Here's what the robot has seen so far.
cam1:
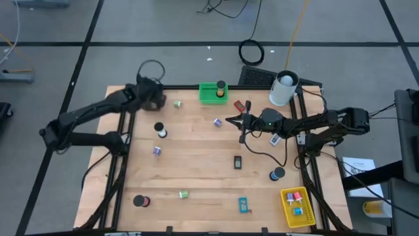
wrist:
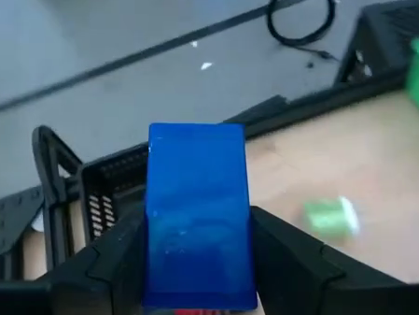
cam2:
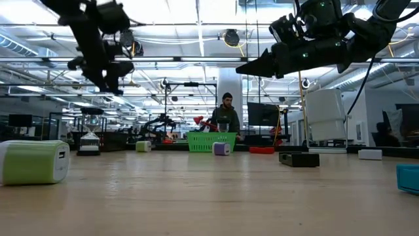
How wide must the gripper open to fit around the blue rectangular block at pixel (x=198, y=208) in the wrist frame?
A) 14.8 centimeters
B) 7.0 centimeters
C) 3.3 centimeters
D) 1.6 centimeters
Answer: C)
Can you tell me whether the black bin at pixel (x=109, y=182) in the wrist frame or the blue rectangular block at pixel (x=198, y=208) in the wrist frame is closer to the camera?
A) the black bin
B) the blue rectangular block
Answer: B)
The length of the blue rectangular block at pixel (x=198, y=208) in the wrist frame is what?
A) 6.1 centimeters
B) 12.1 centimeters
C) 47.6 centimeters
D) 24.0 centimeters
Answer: A)
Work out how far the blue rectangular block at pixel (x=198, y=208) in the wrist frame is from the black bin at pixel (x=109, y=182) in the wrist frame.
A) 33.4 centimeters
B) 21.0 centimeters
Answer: B)
